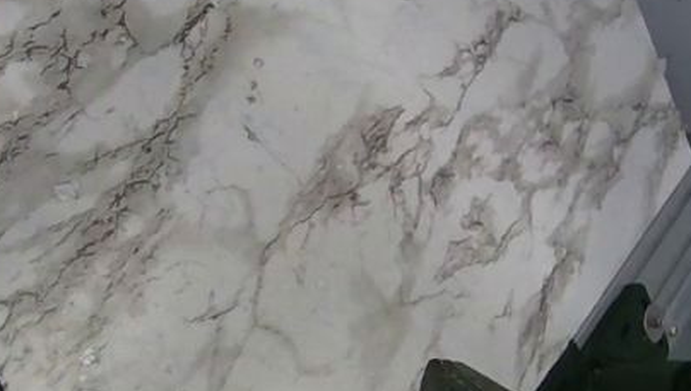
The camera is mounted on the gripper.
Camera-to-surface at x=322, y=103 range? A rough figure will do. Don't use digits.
three hundred ninety-five millimetres
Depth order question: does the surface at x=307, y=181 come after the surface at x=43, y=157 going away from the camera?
yes
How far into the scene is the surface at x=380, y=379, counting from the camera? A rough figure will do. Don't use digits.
three hundred ninety-eight millimetres
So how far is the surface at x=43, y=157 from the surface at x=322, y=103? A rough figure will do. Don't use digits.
one hundred fifty-six millimetres
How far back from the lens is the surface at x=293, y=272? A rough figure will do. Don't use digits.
three hundred sixty-seven millimetres
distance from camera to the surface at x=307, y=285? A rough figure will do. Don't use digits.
three hundred seventy-two millimetres
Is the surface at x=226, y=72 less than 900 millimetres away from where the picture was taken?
yes
